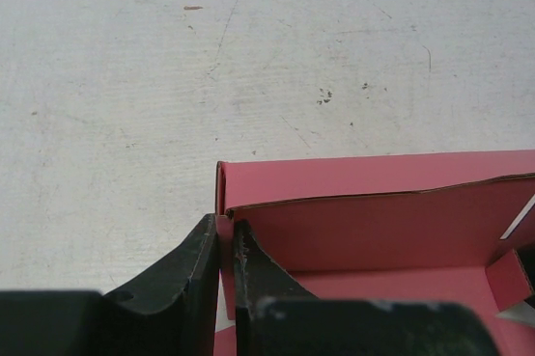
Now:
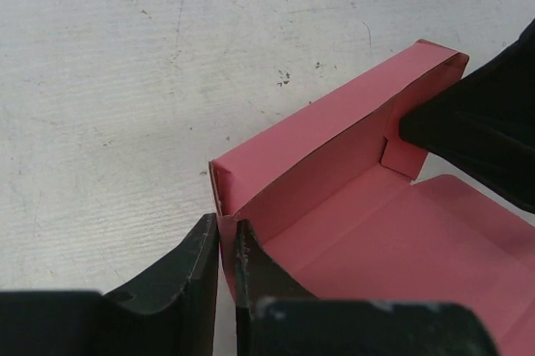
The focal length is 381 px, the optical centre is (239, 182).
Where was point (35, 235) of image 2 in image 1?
[42, 227]
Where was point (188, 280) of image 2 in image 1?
on the gripper
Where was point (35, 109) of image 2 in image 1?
[71, 108]
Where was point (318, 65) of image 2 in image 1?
[365, 85]
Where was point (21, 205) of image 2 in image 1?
[37, 196]
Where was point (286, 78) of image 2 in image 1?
[327, 97]
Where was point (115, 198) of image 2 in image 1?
[126, 200]
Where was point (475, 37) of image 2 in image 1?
out of view
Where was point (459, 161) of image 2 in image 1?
moved
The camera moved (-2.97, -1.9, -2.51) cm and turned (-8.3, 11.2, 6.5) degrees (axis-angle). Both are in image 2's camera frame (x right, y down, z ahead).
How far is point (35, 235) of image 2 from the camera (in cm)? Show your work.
Match in image 1: (42, 227)
Lens distortion: small
With the camera's turn undone = (42, 227) rotated by (8.3, -11.2, -6.5) degrees = (-57, 203)
Disparity in x = -57 - 35 = -92 px
Pixels from centre = -57 - 239 = -296 px
Depth = (focal length · move right - pixels from centre · move ahead) / disparity = (381 · (-2.97) - (-296) · (-2.51)) / (-92) = (-1131.57 - 742.96) / (-92) = -1874.53 / (-92) = 20.4 cm
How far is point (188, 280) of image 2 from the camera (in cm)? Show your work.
Match in image 1: it moves with the camera, so can't triangulate
Depth ≈ 8.5 cm
